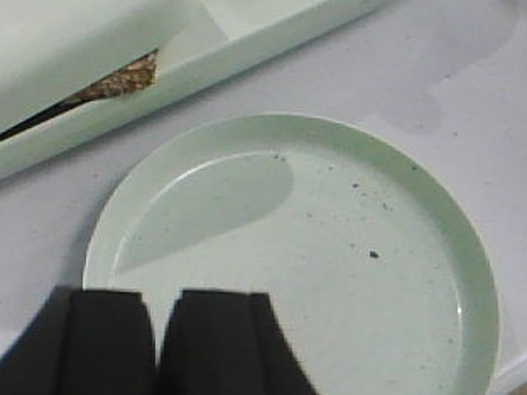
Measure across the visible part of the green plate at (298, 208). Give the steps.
Physical size ≈ 18.1 cm
Opposite edges: (150, 156), (488, 383)
Size in pixels = √((488 − 150)² + (383 − 156)²) = 407 px
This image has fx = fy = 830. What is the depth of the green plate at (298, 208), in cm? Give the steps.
Distance from the camera = focal length × physical size / size in pixels = 830 × 18.1 / 407 = 36.9 cm
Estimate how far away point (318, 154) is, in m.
0.42
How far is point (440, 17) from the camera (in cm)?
47.5
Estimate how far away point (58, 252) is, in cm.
40.1
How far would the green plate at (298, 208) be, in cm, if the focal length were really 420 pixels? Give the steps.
Distance from the camera = focal length × physical size / size in pixels = 420 × 18.1 / 407 = 18.7 cm
